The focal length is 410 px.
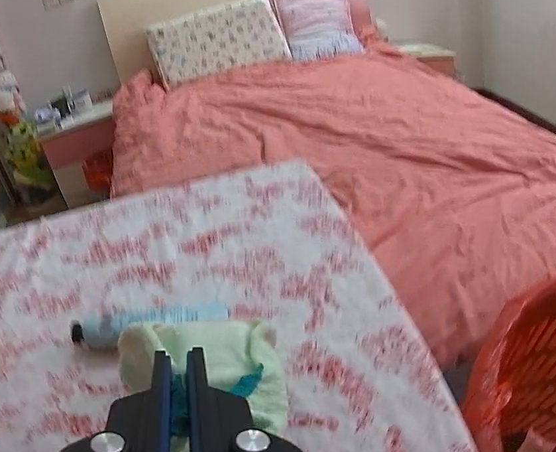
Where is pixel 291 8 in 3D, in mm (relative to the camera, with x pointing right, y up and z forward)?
(130, 1159, 1981)

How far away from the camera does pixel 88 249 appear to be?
376mm

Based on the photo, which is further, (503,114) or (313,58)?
(313,58)

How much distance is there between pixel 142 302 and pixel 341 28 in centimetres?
214.0

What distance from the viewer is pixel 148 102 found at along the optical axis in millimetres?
1652

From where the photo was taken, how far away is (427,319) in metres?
0.593

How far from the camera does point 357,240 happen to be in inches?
13.89

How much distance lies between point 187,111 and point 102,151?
610 mm

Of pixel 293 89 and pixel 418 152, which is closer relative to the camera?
pixel 418 152

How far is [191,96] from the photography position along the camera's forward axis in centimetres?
167.4

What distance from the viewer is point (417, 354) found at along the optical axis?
0.249m

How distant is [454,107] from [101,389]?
145.3cm

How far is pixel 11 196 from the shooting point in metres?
2.086

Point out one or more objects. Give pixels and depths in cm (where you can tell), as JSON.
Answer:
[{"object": "pale green sock", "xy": [215, 357]}, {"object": "table", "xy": [248, 244], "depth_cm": 36.1}, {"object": "blue tube", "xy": [156, 320]}]

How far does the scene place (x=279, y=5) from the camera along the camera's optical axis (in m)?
1.971

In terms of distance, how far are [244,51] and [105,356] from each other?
6.205 ft

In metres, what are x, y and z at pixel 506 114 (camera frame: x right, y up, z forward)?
(0.863, 0.415, 1.294)

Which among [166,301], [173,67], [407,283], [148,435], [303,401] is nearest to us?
[148,435]
